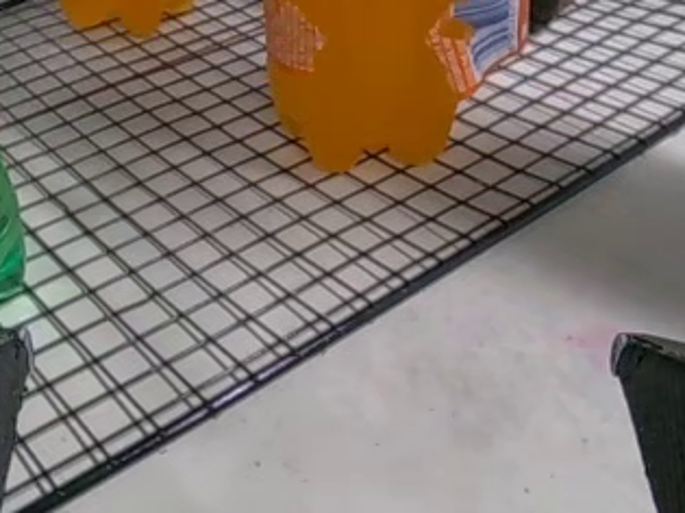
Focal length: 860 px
nearer item, the spot at pixel [525, 101] vs the spot at pixel [514, 483] - the spot at pixel [514, 483]
the spot at pixel [607, 238] depth beyond the spot at pixel [451, 442] - 5.6 cm
camera-to-spot at pixel [5, 55] distance - 35.3 cm
depth reading for the spot at pixel [494, 383] - 20.0 cm
lens-to-spot at pixel [238, 242] distance - 24.8 cm
